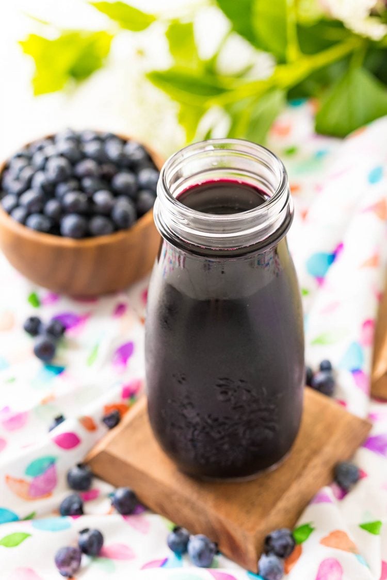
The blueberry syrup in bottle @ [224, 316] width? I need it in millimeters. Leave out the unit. 66
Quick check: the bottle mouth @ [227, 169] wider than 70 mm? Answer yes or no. No.
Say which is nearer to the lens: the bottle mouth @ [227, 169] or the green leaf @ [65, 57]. bottle mouth
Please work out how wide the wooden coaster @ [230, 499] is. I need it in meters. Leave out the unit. 0.091
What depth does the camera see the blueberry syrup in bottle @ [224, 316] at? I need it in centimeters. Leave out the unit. 47.3
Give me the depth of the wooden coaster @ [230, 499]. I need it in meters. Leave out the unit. 0.535
